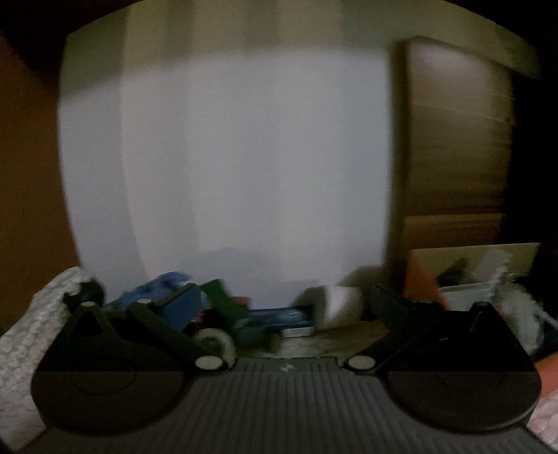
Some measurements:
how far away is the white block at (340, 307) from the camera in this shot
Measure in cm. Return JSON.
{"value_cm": 26.6}

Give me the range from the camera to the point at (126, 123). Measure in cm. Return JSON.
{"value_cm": 23.5}

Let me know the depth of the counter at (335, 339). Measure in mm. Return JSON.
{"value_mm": 261}

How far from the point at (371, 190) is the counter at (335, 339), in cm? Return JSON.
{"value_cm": 16.7}

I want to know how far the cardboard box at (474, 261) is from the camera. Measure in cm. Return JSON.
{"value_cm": 23.7}

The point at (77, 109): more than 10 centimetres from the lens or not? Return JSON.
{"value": true}

